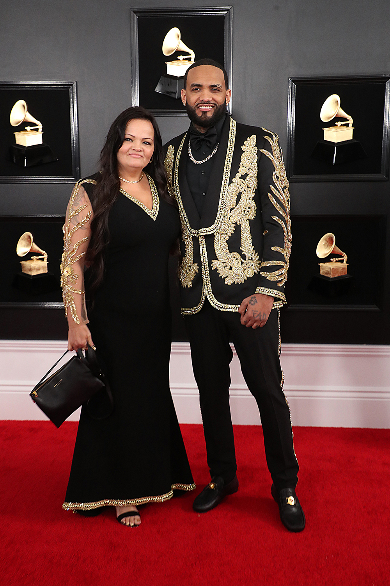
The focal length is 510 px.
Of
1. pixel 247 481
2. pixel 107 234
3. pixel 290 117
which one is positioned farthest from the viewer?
pixel 290 117

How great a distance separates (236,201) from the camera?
2.04 metres

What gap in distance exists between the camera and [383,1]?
275cm

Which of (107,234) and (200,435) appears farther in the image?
(200,435)

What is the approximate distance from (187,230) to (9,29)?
1.83 meters

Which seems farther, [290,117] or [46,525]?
[290,117]

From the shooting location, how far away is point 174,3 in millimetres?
2832

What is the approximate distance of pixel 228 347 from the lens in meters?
2.20

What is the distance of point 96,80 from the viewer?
2930 mm

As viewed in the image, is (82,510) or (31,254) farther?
(31,254)

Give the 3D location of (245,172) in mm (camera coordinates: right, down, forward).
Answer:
(205, -484, 2053)

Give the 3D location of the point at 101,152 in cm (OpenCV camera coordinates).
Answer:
(-38, -57, 205)

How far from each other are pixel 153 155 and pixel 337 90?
52.5 inches

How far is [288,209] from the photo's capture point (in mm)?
2090

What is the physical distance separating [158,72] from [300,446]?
7.36ft

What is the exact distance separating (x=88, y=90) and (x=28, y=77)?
0.36 meters

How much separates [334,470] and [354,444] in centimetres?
36

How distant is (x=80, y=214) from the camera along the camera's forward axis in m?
1.96

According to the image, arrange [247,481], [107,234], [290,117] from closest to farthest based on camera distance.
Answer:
1. [107,234]
2. [247,481]
3. [290,117]

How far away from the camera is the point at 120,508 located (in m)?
2.16

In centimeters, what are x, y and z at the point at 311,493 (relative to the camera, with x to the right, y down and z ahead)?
(53, 92, 233)

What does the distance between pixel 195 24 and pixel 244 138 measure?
1.15m

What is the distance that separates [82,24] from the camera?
114 inches
